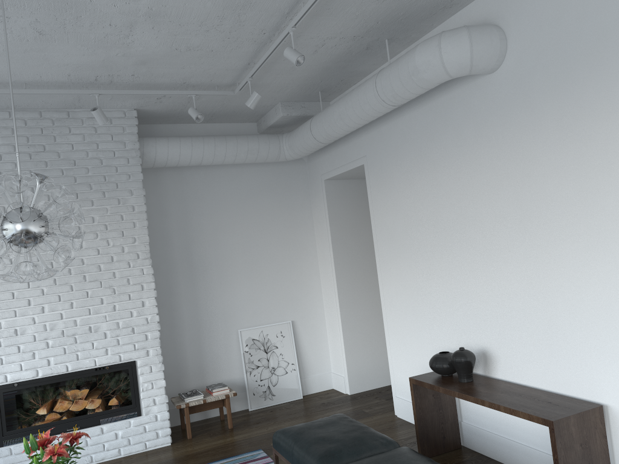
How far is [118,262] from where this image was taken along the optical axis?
197 inches

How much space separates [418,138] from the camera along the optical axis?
4388 mm

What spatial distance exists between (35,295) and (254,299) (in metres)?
2.27

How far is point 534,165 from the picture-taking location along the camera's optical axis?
331 cm

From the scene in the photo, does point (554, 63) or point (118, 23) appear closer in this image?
point (554, 63)

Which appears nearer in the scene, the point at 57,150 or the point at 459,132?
the point at 459,132

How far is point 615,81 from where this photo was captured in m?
2.78

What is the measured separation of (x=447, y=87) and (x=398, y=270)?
1.68 metres

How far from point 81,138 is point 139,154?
532 millimetres

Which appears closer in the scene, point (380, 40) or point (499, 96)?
point (499, 96)

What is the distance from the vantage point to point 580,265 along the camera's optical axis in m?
3.08

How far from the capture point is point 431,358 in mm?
4022

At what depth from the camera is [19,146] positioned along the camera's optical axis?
474 cm

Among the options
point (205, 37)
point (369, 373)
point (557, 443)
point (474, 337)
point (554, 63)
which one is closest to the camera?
point (557, 443)

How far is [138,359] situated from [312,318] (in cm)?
212

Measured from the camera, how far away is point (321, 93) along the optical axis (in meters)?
5.42

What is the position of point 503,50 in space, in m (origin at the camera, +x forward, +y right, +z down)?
(3.42, 1.24, -1.16)

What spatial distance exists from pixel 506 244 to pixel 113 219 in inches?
136

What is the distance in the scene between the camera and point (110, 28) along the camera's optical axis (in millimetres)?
3419

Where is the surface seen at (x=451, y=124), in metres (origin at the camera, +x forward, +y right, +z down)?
(3.99, 1.06, -0.80)

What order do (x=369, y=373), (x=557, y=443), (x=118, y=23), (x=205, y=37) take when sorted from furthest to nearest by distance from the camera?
(x=369, y=373) → (x=205, y=37) → (x=118, y=23) → (x=557, y=443)

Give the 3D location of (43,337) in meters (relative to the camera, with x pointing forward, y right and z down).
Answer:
(4.70, -2.33, 0.92)

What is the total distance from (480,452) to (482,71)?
9.05 ft
